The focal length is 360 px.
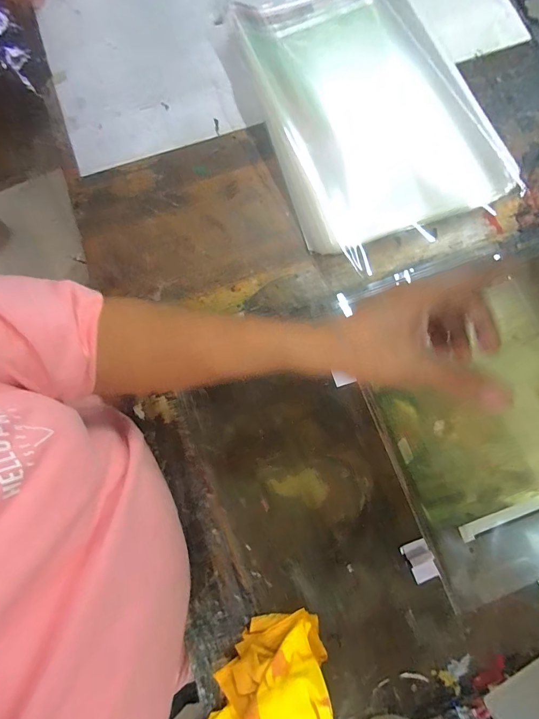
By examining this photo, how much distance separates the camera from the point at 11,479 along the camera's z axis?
0.201m

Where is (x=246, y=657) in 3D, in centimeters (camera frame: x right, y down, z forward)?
(-2.2, 29.1, 35.7)

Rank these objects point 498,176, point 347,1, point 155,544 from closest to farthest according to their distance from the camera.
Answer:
point 155,544, point 498,176, point 347,1

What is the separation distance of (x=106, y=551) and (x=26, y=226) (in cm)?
169.0

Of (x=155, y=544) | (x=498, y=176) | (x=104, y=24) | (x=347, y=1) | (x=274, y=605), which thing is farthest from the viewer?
(x=104, y=24)

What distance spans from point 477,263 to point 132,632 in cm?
55.0

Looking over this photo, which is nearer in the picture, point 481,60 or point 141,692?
point 141,692

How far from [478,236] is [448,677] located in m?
0.519

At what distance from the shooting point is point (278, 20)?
1.673 feet

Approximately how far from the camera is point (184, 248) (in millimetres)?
481

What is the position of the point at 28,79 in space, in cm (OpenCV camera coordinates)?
(-94.1, -109.6, 140.2)

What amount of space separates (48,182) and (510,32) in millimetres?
1547

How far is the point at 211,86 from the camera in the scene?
0.531 metres

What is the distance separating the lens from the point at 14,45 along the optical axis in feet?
4.351

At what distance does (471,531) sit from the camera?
0.409 meters

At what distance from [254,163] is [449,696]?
672mm

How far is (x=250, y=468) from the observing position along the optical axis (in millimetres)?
429

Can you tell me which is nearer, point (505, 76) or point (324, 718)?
point (324, 718)

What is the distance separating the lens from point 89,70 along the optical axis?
54.7 centimetres

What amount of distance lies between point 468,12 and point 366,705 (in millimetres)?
939

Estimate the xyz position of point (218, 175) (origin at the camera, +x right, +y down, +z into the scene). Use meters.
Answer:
(-0.073, -0.263, 0.511)

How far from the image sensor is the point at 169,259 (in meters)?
0.475

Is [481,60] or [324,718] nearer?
[324,718]
